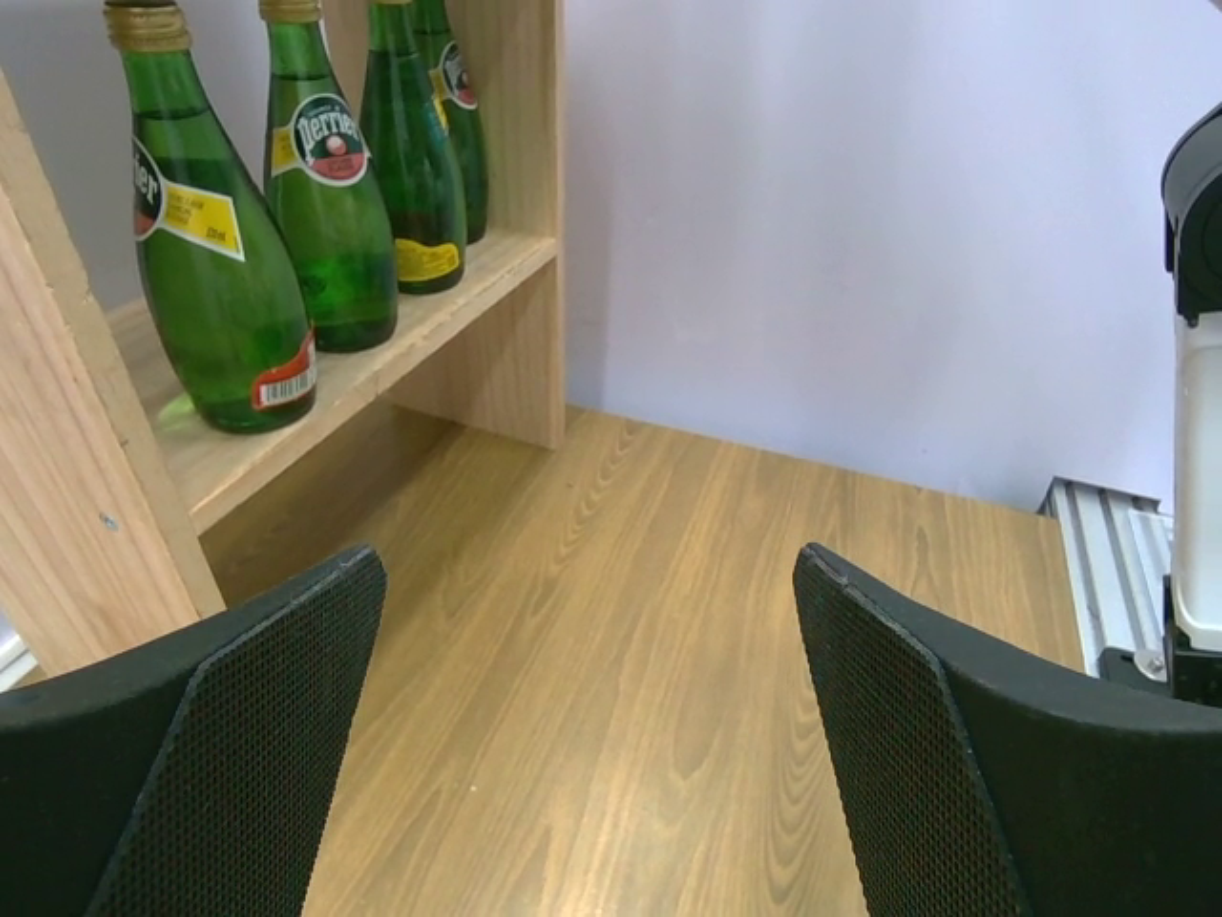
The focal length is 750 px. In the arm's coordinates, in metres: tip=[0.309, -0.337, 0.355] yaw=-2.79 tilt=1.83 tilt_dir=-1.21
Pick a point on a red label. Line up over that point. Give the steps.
Red label: pixel (287, 383)
Where the gripper would land: below the picture
Error right in the picture: about -0.157 m
Error up in the picture: about 0.215 m
Picture right, in the arm's axes = (cos(yaw), sin(yaw)) = (cos(-2.79), sin(-2.79)) = (-0.939, -0.344)
Picture up, in the arm's axes = (-sin(yaw), cos(yaw)) = (0.344, -0.939)
Move = error right * picture right + error up * picture up = -0.157 * (-0.939, -0.344) + 0.215 * (0.344, -0.939) = (0.221, -0.148) m
Target = tip + move = (0.309, -0.337) + (0.221, -0.148) = (0.530, -0.485) m
Distance to move = sqrt(0.221^2 + (-0.148)^2) = 0.266 m
Lined up already (within 0.02 m)? 0.266 >= 0.02, so no
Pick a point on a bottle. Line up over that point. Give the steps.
Bottle: pixel (222, 291)
Where the gripper would land: below the picture
Error right in the picture: about -0.169 m
Error up in the picture: about 0.204 m
Picture right, in the arm's axes = (cos(yaw), sin(yaw)) = (cos(-2.79), sin(-2.79)) = (-0.939, -0.344)
Picture up, in the arm's axes = (-sin(yaw), cos(yaw)) = (0.344, -0.939)
Move = error right * picture right + error up * picture up = -0.169 * (-0.939, -0.344) + 0.204 * (0.344, -0.939) = (0.229, -0.133) m
Target = tip + move = (0.309, -0.337) + (0.229, -0.133) = (0.538, -0.470) m
Distance to move = sqrt(0.229^2 + (-0.133)^2) = 0.265 m
Lined up already (within 0.02 m)? 0.265 >= 0.02, so no
